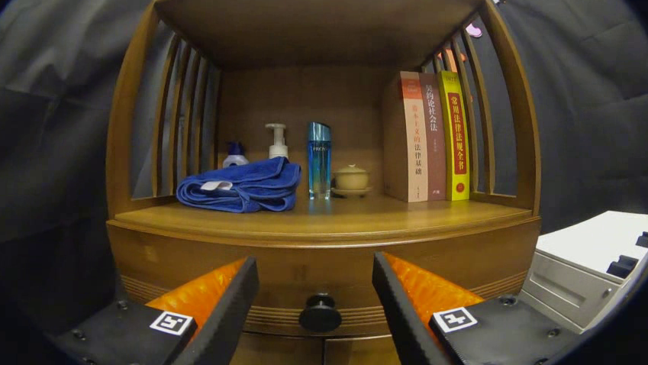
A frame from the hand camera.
Please compute the straight-line distance between the countertop near (349, 218) and the closed drawer near (322, 278). (in cm) Number only.
11.8
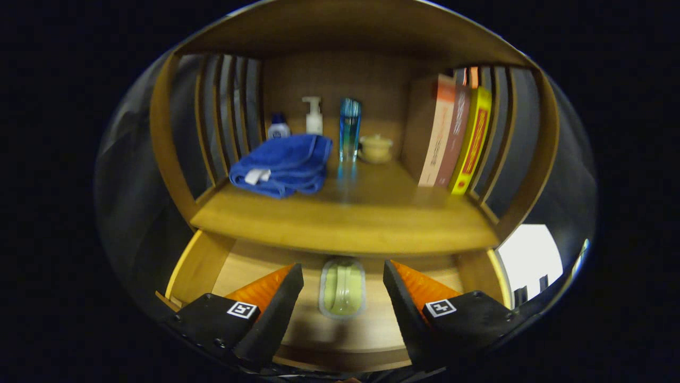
Please compute the straight-line distance between the surface at (244, 283) and the open drawer near (212, 266). (in cm) Number only.
8.0
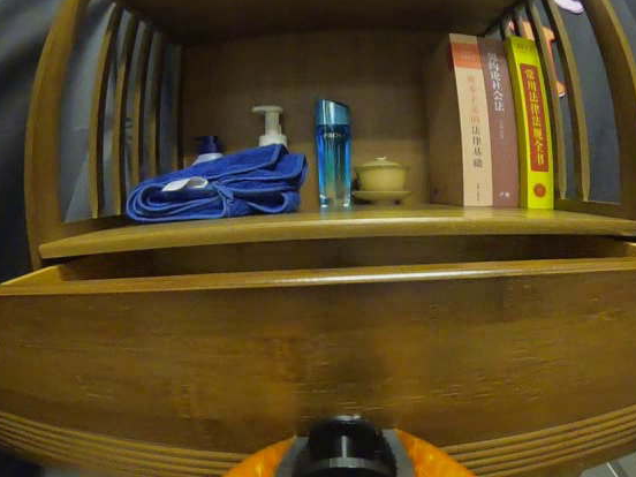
Please compute the straight-line distance between the drawer near (339, 355) and the countertop near (339, 226). (in cm) Number only.
15.5
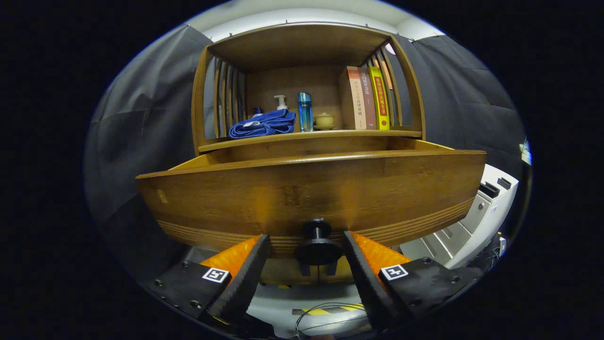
Please compute the straight-line distance between the surface at (259, 131) and the drawer near (311, 193). (in cm) Number only.
36.1
